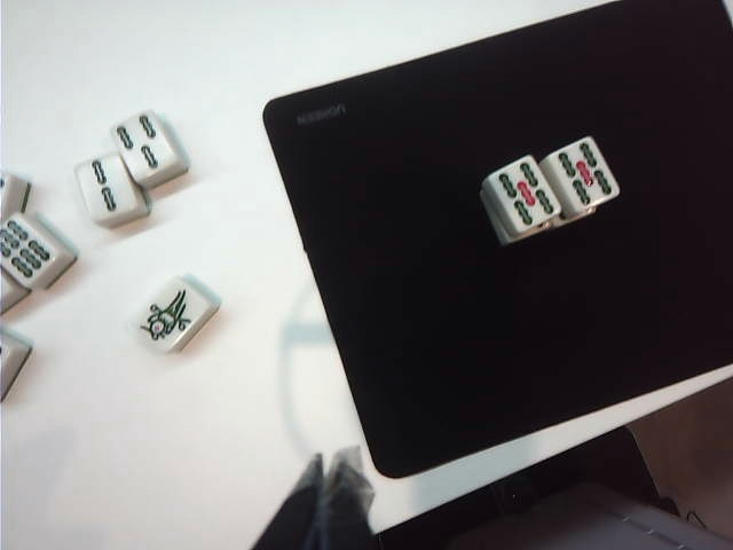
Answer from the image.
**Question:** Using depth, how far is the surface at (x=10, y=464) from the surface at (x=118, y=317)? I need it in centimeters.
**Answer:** Best guess: 12.1 cm.

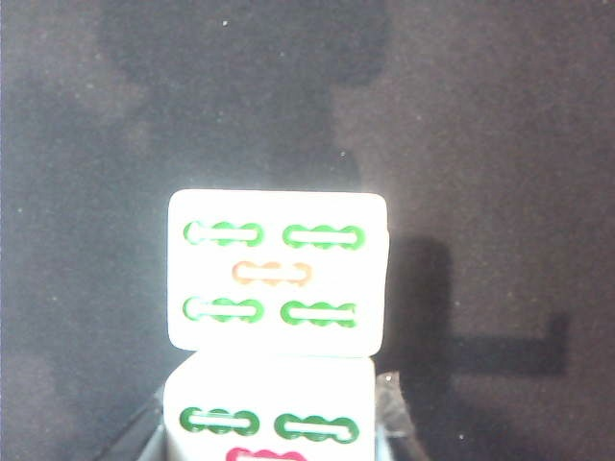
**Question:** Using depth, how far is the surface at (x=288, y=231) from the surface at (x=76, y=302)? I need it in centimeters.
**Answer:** Best guess: 8.9 cm.

